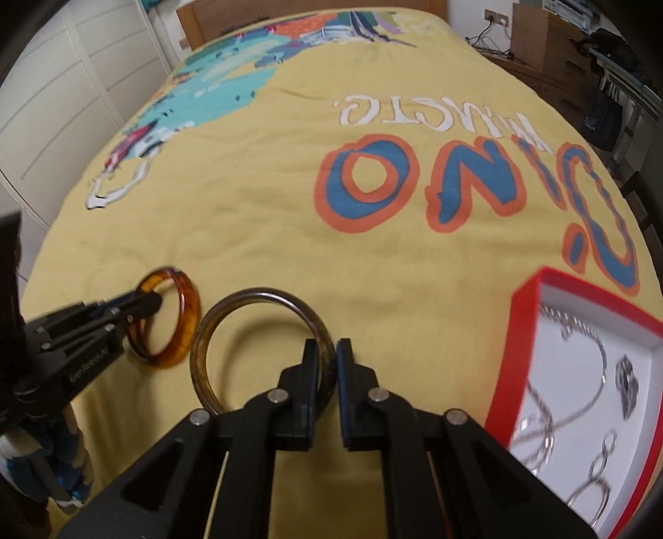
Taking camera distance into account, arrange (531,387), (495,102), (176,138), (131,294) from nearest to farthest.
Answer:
(531,387) → (131,294) → (495,102) → (176,138)

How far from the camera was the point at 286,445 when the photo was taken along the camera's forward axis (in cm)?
6.1

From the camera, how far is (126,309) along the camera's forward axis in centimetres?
13.5

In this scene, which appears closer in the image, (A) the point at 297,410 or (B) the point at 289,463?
(A) the point at 297,410

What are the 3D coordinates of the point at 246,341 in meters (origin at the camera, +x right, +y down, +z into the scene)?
(-0.050, 0.038, 0.147)

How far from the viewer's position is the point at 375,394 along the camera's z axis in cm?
7.3

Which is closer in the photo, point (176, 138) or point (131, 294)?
point (131, 294)

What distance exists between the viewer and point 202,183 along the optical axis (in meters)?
0.227

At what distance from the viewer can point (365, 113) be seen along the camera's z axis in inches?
9.66

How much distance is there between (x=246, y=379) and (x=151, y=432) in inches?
3.71

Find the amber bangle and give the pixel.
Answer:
(189, 306)

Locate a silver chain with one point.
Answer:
(604,359)

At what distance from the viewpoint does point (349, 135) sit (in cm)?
22.4

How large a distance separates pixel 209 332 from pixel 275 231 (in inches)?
3.44

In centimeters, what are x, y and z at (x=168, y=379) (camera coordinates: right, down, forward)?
(-11.0, 6.9, 14.2)

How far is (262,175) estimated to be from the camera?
212 millimetres

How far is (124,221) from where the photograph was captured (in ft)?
0.782

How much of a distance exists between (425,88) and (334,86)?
0.141 m

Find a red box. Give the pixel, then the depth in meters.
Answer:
(514, 331), 0.114 meters

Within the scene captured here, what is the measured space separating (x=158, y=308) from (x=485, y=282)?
23.5 cm

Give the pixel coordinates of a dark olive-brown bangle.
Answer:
[257, 297]

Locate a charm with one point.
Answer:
[626, 372]
